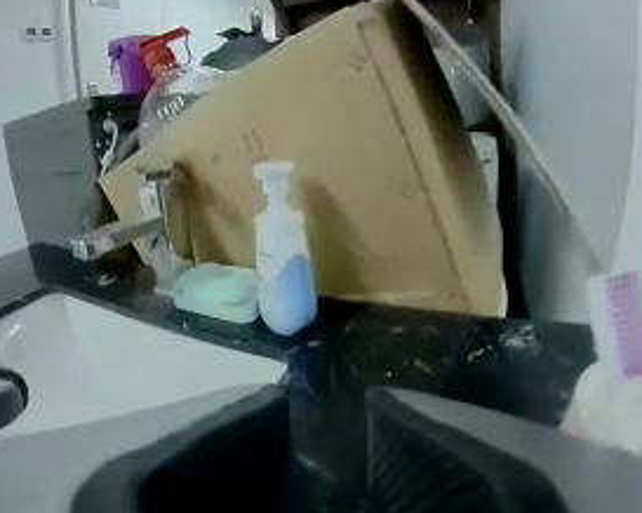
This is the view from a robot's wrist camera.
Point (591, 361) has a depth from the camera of 27 centimetres.
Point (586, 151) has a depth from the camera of 58 centimetres.
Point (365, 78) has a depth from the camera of 27 centimetres.
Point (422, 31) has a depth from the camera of 27 centimetres.
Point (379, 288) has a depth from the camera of 40 centimetres.
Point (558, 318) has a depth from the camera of 74 centimetres.
